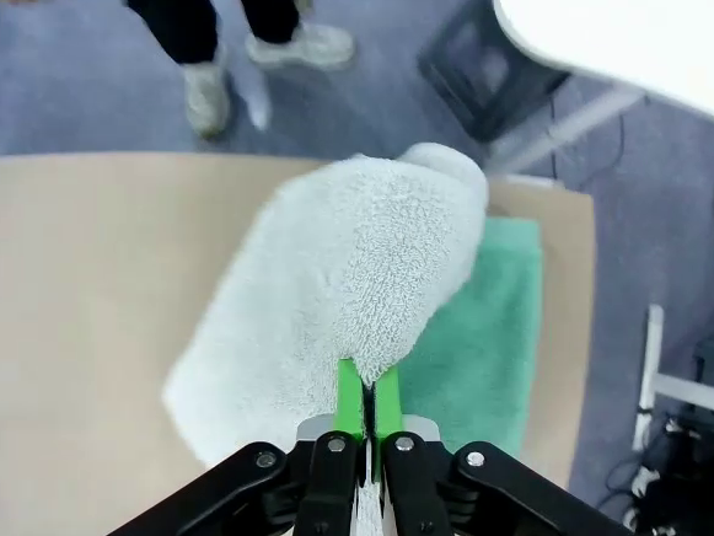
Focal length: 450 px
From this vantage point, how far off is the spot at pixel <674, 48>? Approximately 33.9cm.
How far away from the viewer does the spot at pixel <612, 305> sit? Approximately 124.5cm.
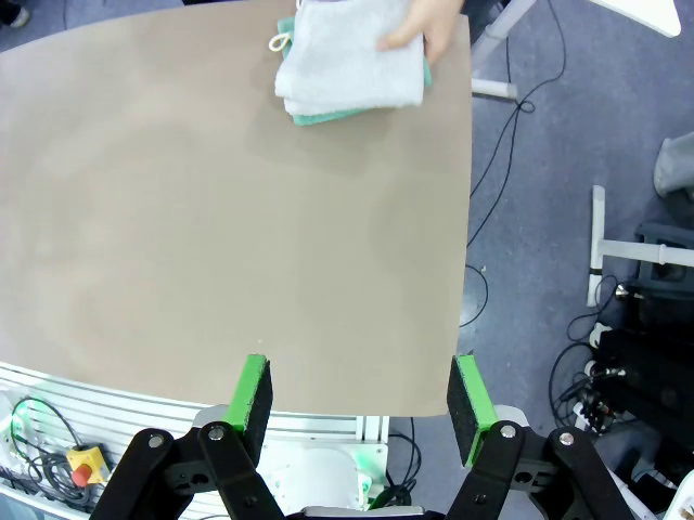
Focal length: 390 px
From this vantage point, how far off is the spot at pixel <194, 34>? Approximately 47.7cm.
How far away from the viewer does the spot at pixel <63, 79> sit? Approximately 47.3cm.
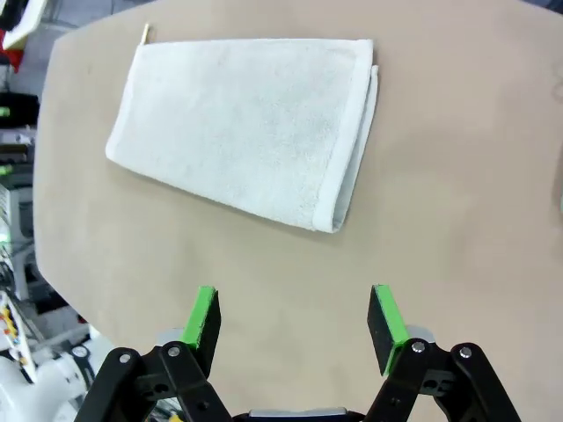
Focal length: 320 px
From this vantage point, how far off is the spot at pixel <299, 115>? Approximately 30.2cm.
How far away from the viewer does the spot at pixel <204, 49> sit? Approximately 34.5cm.
